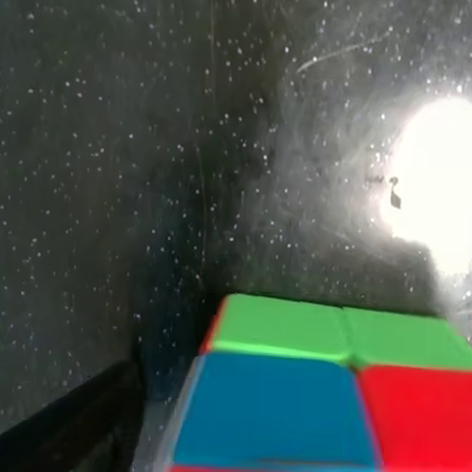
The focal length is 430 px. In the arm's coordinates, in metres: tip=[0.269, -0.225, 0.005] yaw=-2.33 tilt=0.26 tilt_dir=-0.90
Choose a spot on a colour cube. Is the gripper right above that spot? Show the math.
Colour cube: pixel (341, 392)
Going straight down, the gripper lands at: (299, 371)
Error right in the image ~ 0.005 m
Error up in the image ~ 0.016 m, ignoring height (the point only appears below the landing spot because of the viewpoint)
Image right, in the arm's axes = (cos(yaw), sin(yaw)) = (cos(-2.33), sin(-2.33)) = (-0.688, -0.725)
Image up, in the arm's axes = (-sin(yaw), cos(yaw)) = (0.725, -0.688)
Move = error right * image right + error up * image up = 0.005 * (-0.688, -0.725) + 0.016 * (0.725, -0.688) = (0.008, -0.015) m
Goal = tip + move = (0.269, -0.225) + (0.008, -0.015) = (0.277, -0.240) m
Length of the move = sqrt(0.008**2 + (-0.015)**2) = 0.017 m
Lined up (within 0.02 m)? 0.017 < 0.02, so yes
